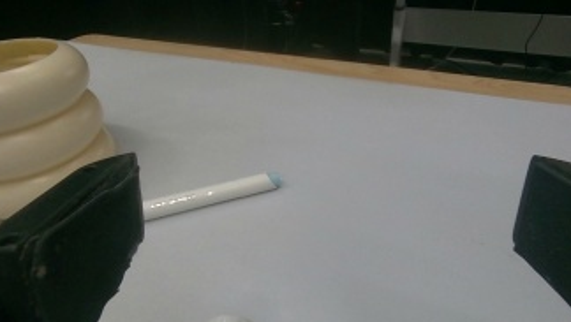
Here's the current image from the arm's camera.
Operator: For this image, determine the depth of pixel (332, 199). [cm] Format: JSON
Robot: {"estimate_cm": 25.8}
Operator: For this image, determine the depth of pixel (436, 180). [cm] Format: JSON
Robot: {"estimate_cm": 26.8}
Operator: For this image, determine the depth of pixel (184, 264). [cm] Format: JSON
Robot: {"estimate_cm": 22.0}
